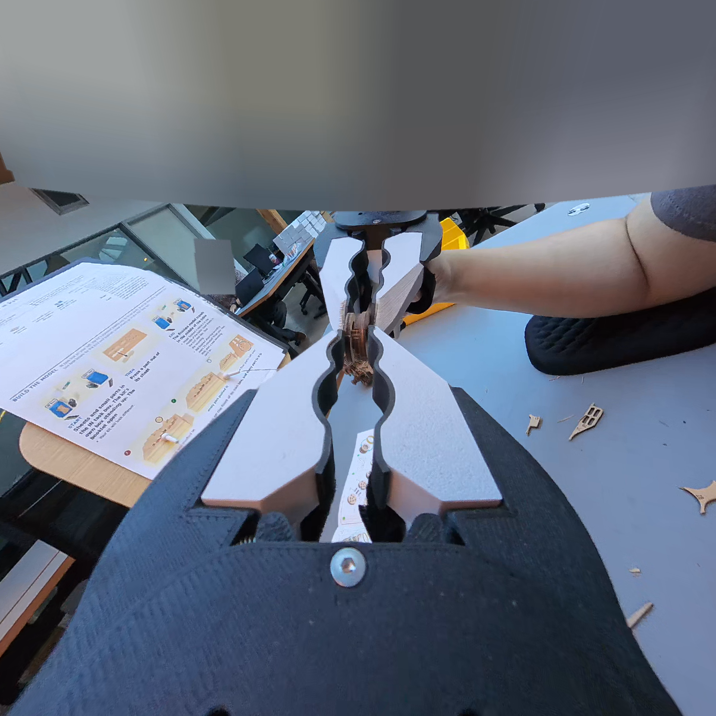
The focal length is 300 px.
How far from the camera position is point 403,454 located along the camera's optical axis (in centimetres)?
7.4

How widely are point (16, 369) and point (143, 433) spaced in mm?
166

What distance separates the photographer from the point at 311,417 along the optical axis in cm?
8.5

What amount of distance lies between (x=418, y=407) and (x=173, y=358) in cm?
49.5

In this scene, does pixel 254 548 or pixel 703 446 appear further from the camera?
pixel 703 446

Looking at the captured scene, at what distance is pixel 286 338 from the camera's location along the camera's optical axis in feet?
10.762

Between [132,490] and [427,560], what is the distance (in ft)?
1.489

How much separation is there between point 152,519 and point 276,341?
553 millimetres

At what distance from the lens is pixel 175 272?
454.0 centimetres

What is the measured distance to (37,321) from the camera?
42.8 centimetres

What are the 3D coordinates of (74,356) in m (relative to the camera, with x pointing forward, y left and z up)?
(0.409, 0.386, 0.002)

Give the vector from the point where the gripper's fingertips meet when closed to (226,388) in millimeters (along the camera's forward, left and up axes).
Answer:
(344, 217, -64)

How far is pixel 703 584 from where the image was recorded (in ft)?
0.646

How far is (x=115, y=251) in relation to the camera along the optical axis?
403.6 centimetres

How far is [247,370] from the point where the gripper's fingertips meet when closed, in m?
0.426

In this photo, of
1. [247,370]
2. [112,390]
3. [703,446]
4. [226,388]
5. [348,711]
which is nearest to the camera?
[348,711]

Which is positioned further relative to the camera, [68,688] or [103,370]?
[103,370]

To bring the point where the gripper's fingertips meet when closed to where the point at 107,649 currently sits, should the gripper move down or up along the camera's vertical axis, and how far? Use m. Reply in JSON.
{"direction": "down", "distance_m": 0.055}

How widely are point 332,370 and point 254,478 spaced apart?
4.5 centimetres

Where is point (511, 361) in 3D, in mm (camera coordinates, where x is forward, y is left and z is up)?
(420, -215, -5)

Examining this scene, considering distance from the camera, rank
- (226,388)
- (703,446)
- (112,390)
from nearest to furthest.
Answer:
1. (703,446)
2. (112,390)
3. (226,388)

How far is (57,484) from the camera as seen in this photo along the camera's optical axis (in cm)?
82.6

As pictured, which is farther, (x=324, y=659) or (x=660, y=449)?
(x=660, y=449)

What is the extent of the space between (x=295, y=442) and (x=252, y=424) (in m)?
0.014

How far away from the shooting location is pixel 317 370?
10.3 centimetres

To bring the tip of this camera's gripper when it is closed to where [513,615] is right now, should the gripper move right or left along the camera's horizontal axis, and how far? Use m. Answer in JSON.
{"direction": "right", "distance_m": 0.024}

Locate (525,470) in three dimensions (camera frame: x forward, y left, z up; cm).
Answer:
(7.0, -3.9, -2.6)
